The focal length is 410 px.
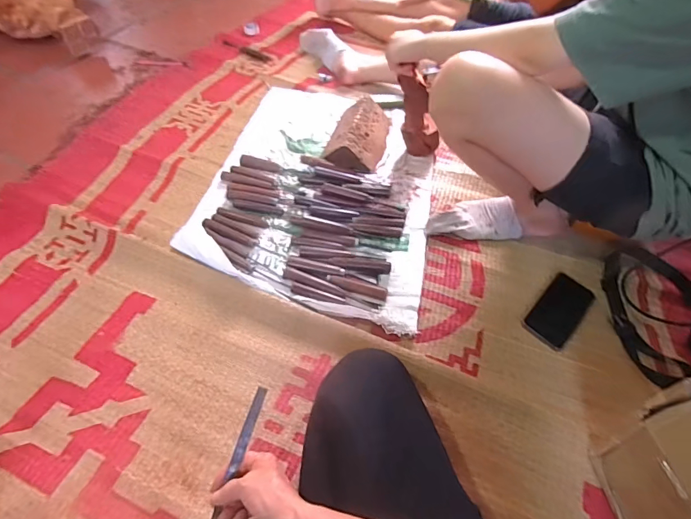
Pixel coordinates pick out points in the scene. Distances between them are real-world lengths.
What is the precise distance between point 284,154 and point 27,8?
0.876m

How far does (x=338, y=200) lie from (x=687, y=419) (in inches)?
25.20

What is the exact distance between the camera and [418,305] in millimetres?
737

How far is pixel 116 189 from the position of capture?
85.9cm

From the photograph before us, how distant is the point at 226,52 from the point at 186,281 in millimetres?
787

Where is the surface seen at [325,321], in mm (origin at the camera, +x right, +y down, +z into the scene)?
(-34, 102, 698)

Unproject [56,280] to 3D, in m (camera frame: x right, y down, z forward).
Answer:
(-0.512, 0.033, 0.737)

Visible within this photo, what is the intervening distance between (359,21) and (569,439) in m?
1.212

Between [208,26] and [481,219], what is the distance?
1.222 meters

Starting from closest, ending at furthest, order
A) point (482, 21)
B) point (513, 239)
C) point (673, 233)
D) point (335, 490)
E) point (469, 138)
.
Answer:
1. point (335, 490)
2. point (469, 138)
3. point (673, 233)
4. point (513, 239)
5. point (482, 21)

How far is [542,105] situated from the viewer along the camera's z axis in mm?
549

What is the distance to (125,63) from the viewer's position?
1.134 m

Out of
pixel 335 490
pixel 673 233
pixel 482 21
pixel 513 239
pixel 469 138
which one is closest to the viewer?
pixel 335 490

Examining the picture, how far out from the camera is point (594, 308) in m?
0.742

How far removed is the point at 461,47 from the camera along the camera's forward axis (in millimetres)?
618

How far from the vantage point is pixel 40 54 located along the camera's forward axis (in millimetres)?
1203

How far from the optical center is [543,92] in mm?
544

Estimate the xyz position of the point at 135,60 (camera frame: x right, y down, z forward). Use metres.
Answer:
(-0.608, -0.578, 1.143)

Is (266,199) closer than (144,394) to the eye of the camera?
No

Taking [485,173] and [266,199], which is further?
[266,199]

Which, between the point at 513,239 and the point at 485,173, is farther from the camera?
the point at 513,239

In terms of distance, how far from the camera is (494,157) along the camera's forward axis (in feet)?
1.978

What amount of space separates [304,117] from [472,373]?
72.8cm
